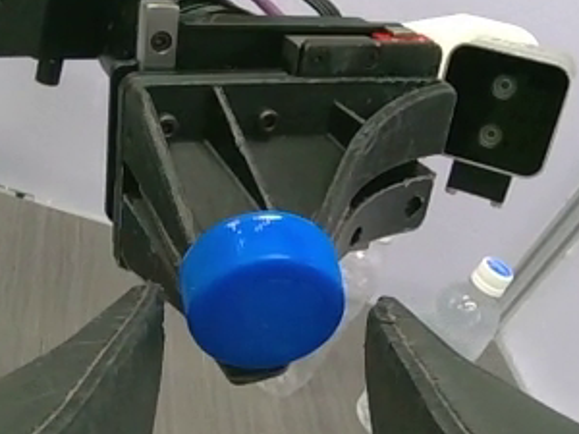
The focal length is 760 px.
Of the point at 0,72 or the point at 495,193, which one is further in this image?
the point at 0,72

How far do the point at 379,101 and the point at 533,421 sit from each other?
0.157 meters

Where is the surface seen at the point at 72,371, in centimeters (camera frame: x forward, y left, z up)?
(9.9, 2.9, -2.0)

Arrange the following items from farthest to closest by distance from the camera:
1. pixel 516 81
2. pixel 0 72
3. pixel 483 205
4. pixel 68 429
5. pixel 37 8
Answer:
pixel 483 205
pixel 0 72
pixel 37 8
pixel 516 81
pixel 68 429

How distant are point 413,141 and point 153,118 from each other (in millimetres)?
84

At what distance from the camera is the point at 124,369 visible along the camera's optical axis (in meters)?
0.114

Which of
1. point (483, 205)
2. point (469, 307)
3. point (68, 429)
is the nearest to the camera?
point (68, 429)

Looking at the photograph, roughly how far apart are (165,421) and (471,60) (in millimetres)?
453

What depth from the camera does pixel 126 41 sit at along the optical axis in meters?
0.280

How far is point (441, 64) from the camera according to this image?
0.855 ft

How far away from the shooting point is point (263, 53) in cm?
22.5

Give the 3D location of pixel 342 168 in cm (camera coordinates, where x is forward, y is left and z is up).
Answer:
(19.4, -1.4, 1.2)

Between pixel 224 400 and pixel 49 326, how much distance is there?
166 mm

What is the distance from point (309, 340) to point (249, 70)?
107 millimetres

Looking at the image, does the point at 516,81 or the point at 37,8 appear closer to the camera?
the point at 516,81

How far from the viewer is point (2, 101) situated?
776 mm

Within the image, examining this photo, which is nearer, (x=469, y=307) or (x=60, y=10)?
(x=60, y=10)

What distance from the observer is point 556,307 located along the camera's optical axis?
97.5 centimetres

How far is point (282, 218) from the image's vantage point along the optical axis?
138 mm

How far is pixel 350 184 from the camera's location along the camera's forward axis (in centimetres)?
19.8

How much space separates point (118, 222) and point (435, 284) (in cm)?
84.0

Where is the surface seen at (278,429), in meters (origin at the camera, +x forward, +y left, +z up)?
(0.677, 0.010, -0.190)

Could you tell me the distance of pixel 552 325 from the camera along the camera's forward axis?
3.190ft
